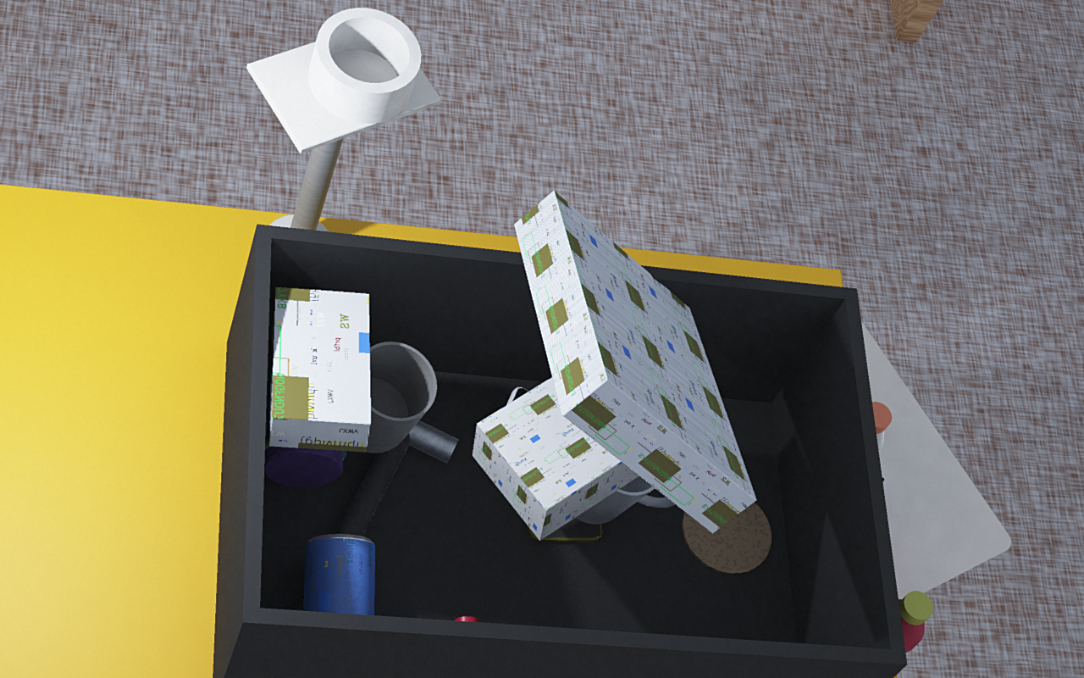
(1) Is the coaster at (x=730, y=541) in front of the box at (x=631, y=364), as seen from the camera? Yes or no?
Solution: No.
(2) Of pixel (x=648, y=237) and pixel (x=395, y=444), is the latter farther from the camera? Yes or no?
Solution: No.
(3) I'd like the distance from the camera to pixel (x=230, y=452).
Solution: 2.02 metres.
(4) What distance separates pixel (x=268, y=410) from the camera?
Solution: 2.07 metres.
(5) How far do you reckon the coaster at (x=730, y=541) is from the box at (x=631, y=364)?
Solution: 0.41 metres.
(6) Please tell me the depth of pixel (x=681, y=547) as seen from the camera.
Solution: 2.18 metres.
(7) Quick check: how far is pixel (x=596, y=619) from pixel (x=230, y=452)?
Solution: 0.40 metres.
(8) Pixel (x=268, y=410) from pixel (x=753, y=534), distance?
Solution: 0.52 metres.
